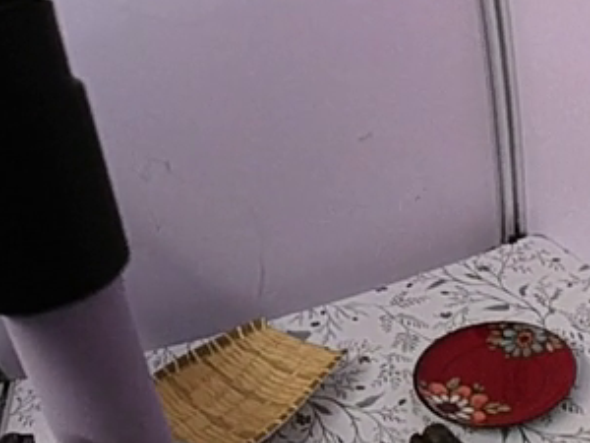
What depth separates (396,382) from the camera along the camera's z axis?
0.67 m

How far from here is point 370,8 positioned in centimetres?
77.1

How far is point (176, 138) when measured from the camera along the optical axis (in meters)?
0.77

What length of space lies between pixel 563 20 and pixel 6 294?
0.72m

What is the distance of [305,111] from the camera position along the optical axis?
79.9 cm

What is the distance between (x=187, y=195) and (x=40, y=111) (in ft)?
2.41

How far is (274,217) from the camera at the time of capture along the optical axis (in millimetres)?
842

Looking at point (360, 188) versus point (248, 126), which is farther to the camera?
point (360, 188)

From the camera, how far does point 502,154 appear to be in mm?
880

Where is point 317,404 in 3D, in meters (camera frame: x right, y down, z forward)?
(0.025, 0.184, 0.660)

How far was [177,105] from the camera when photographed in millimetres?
757

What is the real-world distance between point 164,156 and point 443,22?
38.3 cm

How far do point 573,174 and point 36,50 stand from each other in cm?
78.0

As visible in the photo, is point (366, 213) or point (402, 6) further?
point (366, 213)

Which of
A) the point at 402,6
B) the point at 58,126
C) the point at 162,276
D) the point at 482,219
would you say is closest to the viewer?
the point at 58,126

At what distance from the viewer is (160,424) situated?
4.00 inches

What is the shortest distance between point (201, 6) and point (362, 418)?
0.47 meters

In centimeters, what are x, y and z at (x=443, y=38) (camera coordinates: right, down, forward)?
(19.0, -22.4, 80.8)

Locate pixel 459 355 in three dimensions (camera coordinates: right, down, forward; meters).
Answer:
(0.168, 0.139, 0.668)

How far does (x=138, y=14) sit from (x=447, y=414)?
0.53m

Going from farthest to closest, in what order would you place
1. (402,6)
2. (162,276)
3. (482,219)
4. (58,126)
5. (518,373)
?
1. (482,219)
2. (162,276)
3. (402,6)
4. (518,373)
5. (58,126)

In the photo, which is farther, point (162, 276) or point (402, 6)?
point (162, 276)

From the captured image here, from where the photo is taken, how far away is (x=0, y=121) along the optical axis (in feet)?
0.24
